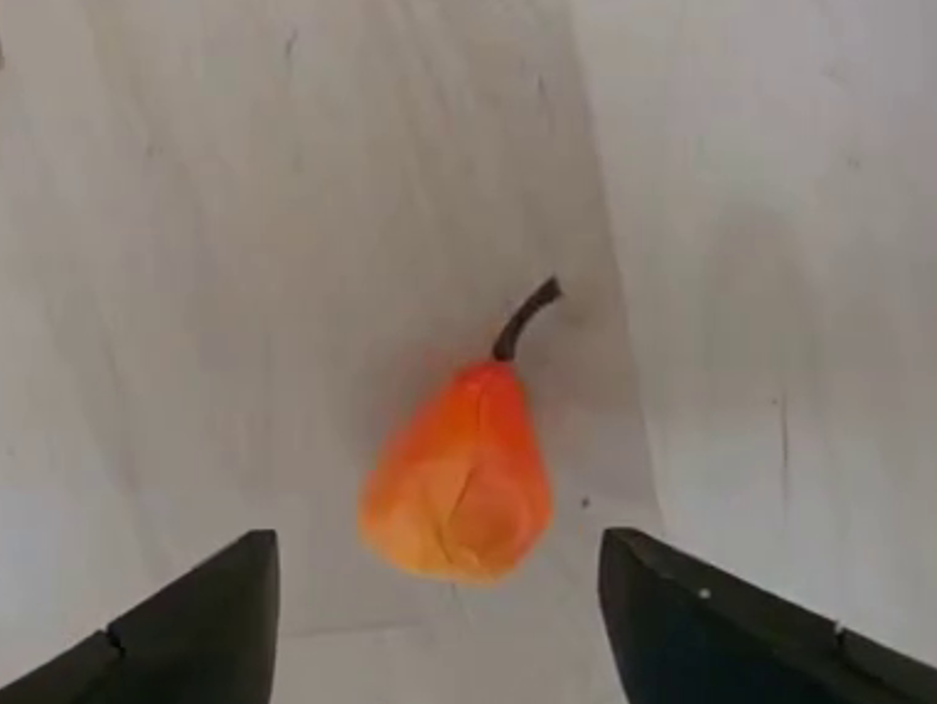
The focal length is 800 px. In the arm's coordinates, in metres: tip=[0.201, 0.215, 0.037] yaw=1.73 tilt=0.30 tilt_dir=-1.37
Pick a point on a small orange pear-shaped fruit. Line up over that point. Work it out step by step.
Small orange pear-shaped fruit: pixel (461, 483)
Spot straight below the gripper: (457, 517)
Error right in the image ~ 0.000 m
Error up in the image ~ 0.005 m
Image right, in the arm's axes = (cos(yaw), sin(yaw)) = (cos(1.73), sin(1.73)) = (-0.159, 0.987)
Image up, in the arm's axes = (-sin(yaw), cos(yaw)) = (-0.987, -0.159)
Move = error right * image right + error up * image up = 0.000 * (-0.159, 0.987) + 0.005 * (-0.987, -0.159) = (-0.005, -0.001) m
New position = tip + move = (0.201, 0.215) + (-0.005, -0.001) = (0.196, 0.214) m
Length of the move = sqrt((-0.005)**2 + (-0.001)**2) = 0.005 m
Lined up before the move (within 0.02 m)? 0.005 < 0.02, so yes
